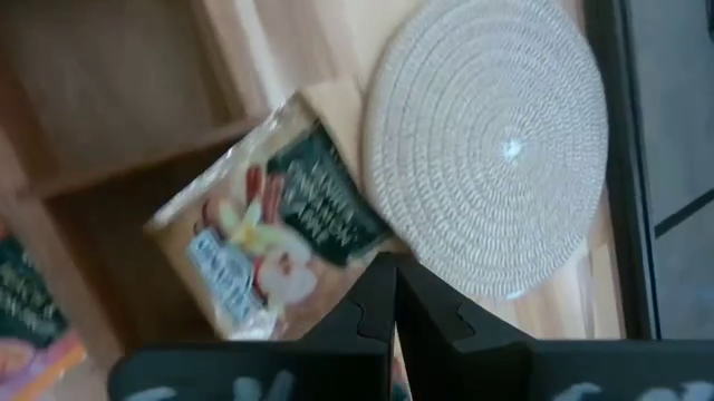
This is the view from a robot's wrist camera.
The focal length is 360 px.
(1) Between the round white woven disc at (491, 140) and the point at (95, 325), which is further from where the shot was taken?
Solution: round white woven disc at (491, 140)
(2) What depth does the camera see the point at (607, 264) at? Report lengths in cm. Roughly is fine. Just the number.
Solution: 29
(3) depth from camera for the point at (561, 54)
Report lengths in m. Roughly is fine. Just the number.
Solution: 0.23
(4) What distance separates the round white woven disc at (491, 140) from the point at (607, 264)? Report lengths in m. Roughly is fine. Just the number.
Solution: 0.17
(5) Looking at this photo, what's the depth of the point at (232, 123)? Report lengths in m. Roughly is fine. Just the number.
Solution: 0.16
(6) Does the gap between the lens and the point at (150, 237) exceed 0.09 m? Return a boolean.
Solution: true
